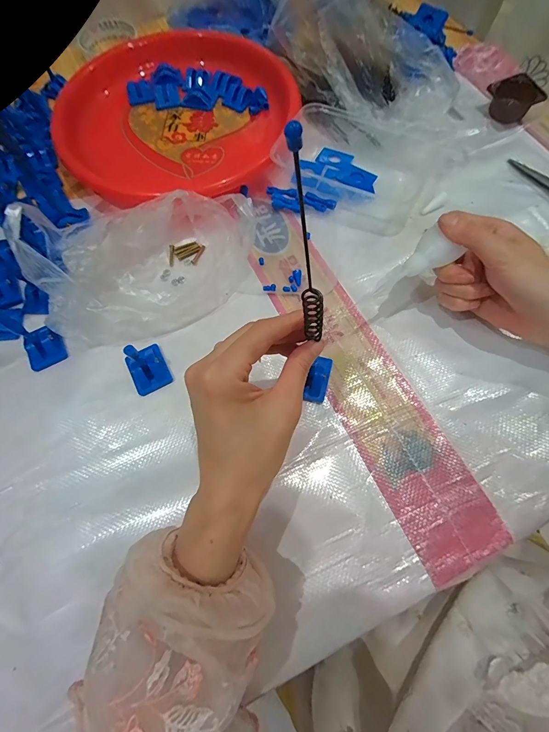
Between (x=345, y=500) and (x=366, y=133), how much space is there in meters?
0.43

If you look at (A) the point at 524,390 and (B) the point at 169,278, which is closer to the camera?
(A) the point at 524,390

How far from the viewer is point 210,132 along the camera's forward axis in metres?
0.44

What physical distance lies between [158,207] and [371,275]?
239 mm

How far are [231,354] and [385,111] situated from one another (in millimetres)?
378

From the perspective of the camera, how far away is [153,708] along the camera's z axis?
171mm

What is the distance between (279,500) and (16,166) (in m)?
0.51

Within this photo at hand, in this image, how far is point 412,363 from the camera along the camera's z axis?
31.9 cm

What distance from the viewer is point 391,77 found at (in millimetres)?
431

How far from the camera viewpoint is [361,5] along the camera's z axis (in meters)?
0.43

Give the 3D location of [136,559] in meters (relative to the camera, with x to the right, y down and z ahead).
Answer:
(-0.087, 0.122, 0.209)

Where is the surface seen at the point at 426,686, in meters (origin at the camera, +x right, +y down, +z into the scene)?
(0.123, 0.260, 0.269)

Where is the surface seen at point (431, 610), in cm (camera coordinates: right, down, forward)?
(16.5, 25.7, 34.8)

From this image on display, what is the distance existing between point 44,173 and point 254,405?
1.431 feet

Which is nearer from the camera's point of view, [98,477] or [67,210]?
[98,477]

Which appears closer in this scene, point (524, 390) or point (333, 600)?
point (333, 600)

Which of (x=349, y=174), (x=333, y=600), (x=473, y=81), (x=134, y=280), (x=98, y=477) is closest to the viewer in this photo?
(x=333, y=600)

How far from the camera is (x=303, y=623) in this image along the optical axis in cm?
24.4

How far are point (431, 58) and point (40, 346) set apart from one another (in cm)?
54.1

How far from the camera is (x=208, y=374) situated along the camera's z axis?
0.19m

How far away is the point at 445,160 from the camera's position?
16.10 inches

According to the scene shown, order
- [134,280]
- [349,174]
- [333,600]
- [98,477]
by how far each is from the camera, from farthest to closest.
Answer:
1. [349,174]
2. [134,280]
3. [98,477]
4. [333,600]

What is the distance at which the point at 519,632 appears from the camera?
0.904ft
